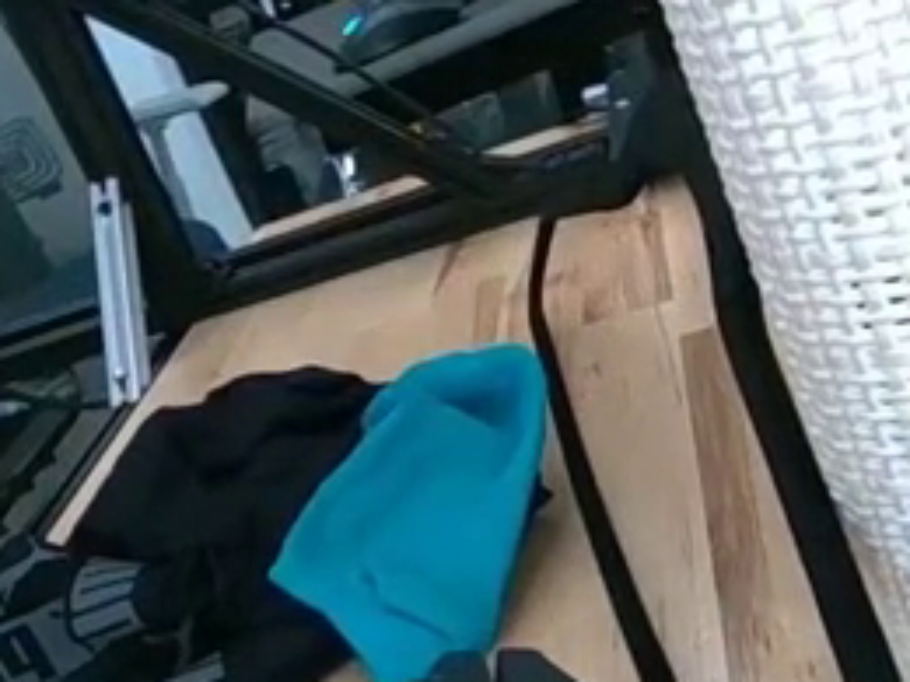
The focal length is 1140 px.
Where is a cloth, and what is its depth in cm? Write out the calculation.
Position in the image: (400, 547)
Edges: (354, 645), (533, 361)
Span in the image = √((533 − 354)² + (645 − 361)²) = 336 px
Actual span ≈ 11.9 cm
Depth = focal length × actual span ÷ span in the image = 1140 × 11.9 ÷ 336 = 40.4 cm
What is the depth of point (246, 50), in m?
0.666
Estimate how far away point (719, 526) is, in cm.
37.5
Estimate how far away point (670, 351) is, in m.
0.488
